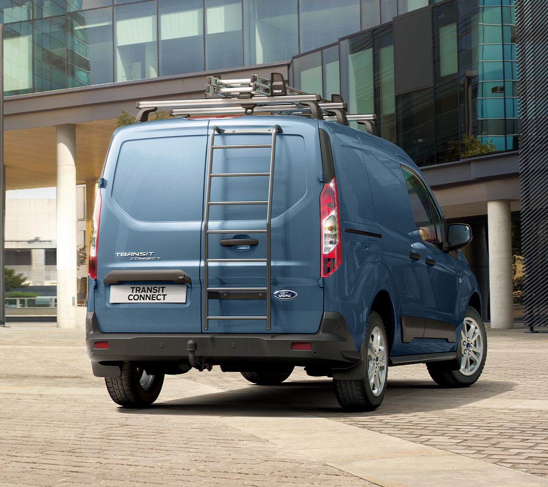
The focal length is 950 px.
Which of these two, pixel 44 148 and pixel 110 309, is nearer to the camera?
pixel 110 309

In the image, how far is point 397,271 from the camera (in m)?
8.35

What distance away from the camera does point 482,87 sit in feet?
84.5

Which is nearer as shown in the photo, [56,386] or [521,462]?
[521,462]

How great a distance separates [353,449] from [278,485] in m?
1.22

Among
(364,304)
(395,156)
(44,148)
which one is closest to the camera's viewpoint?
(364,304)

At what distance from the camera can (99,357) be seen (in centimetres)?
771

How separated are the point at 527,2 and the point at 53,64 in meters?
18.4

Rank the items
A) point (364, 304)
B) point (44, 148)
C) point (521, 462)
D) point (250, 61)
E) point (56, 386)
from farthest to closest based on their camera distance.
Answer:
point (44, 148) > point (250, 61) > point (56, 386) > point (364, 304) > point (521, 462)

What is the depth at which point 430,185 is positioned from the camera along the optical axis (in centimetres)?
2728

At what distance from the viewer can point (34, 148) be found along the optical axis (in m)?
40.4

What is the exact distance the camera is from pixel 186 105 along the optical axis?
837 centimetres

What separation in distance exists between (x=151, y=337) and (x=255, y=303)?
89 cm

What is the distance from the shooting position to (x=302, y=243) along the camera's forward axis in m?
7.30

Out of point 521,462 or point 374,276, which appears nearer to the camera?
point 521,462

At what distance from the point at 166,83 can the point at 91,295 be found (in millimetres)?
25882

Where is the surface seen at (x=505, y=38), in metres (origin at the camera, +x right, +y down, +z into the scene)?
(6.24, -5.53, 25.67)

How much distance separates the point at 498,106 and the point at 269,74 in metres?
8.84

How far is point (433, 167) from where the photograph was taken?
89.6 feet

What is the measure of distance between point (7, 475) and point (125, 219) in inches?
114

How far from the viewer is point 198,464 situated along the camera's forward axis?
5469 millimetres

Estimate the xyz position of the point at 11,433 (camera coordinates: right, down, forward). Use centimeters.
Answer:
(-192, 139, 695)

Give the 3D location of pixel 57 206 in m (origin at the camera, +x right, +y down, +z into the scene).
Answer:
(-7.91, -1.36, 34.78)
